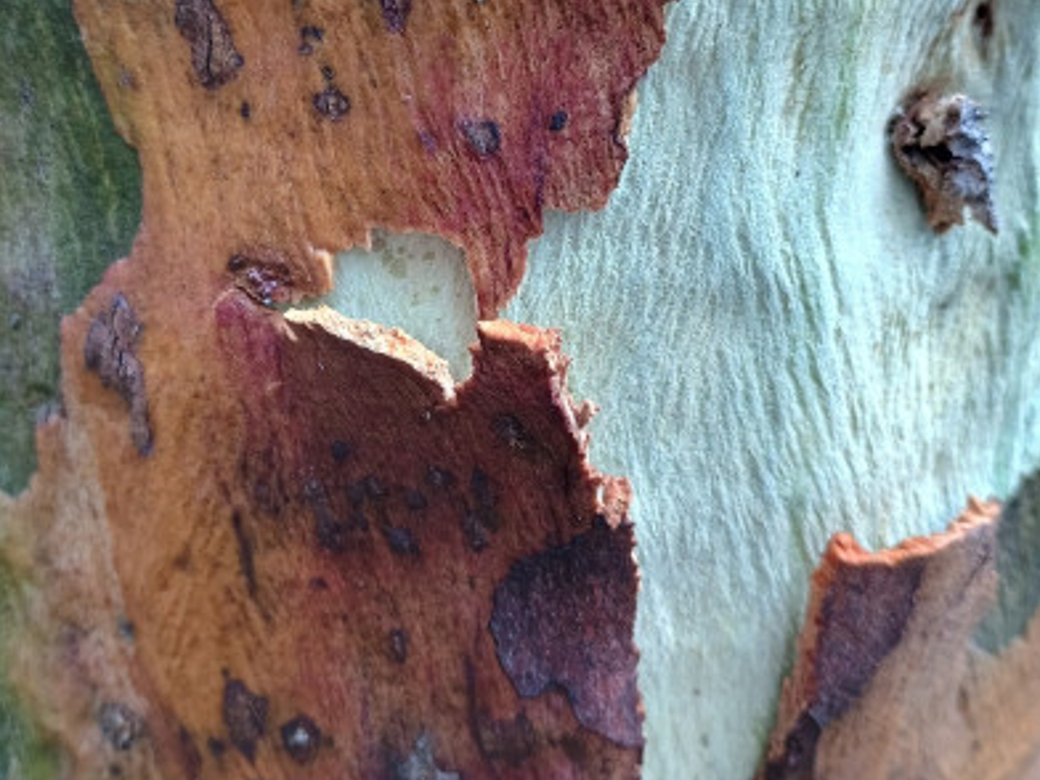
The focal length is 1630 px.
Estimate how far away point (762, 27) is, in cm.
24.7
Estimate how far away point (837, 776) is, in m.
0.274
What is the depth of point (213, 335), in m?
0.257
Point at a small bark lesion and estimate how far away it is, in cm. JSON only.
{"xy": [948, 157], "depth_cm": 27.0}
